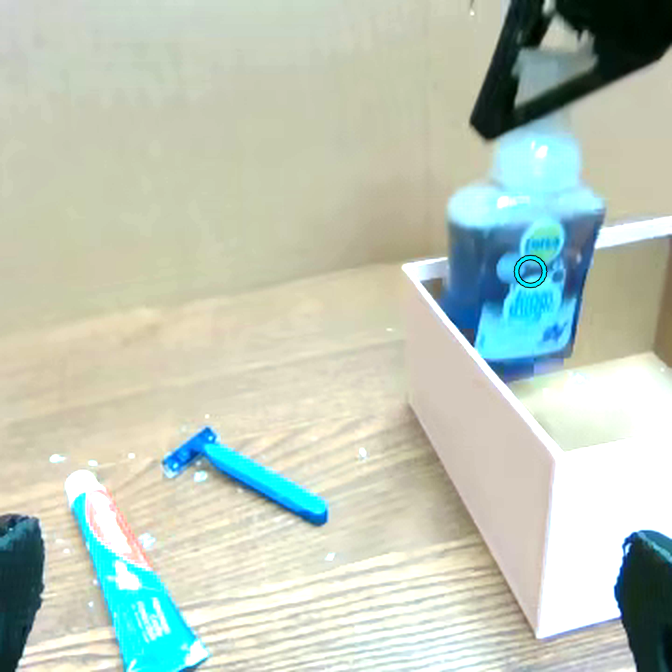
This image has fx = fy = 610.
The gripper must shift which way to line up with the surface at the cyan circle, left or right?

Right.

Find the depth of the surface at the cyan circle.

31 cm.

